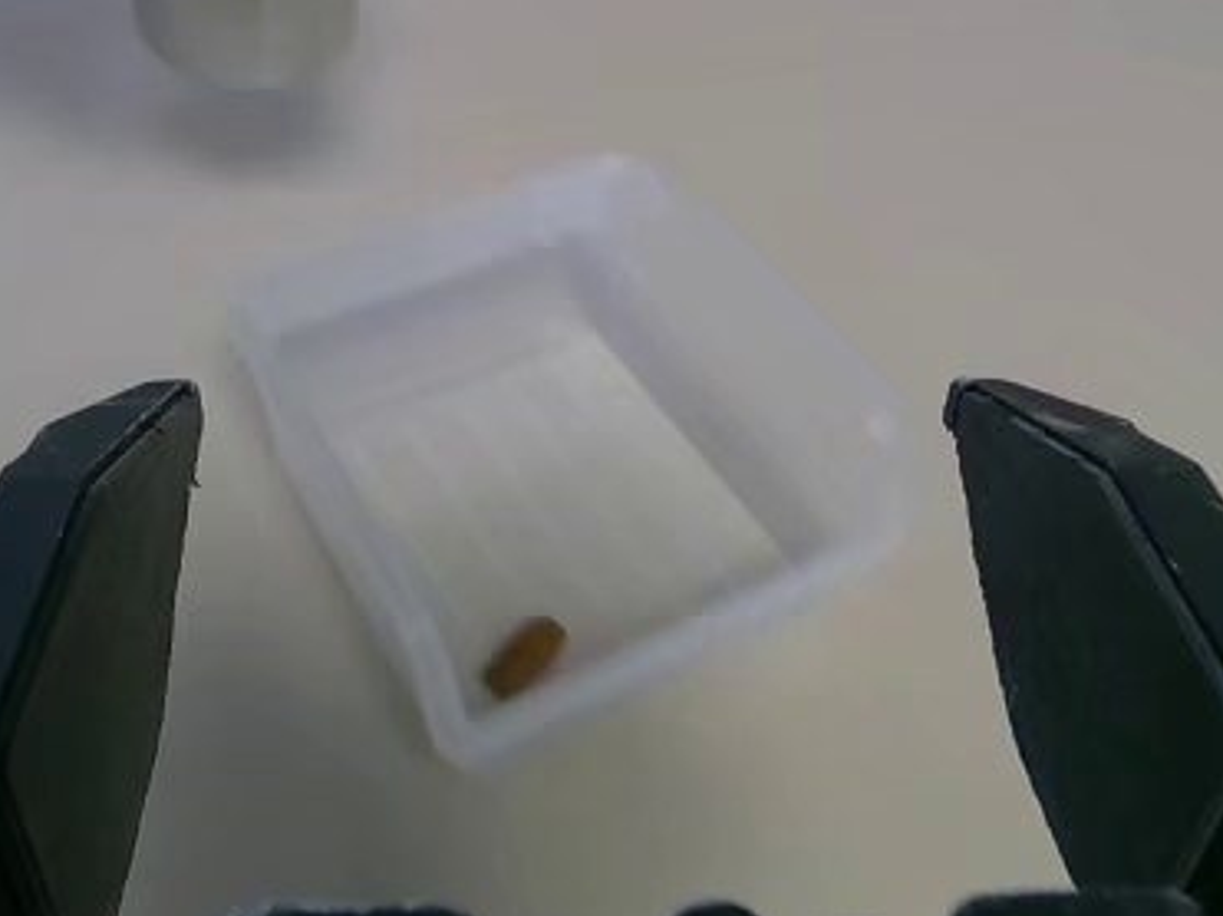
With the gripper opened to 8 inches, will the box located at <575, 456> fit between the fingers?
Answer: Yep.
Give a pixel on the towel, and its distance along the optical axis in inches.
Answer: Not found.
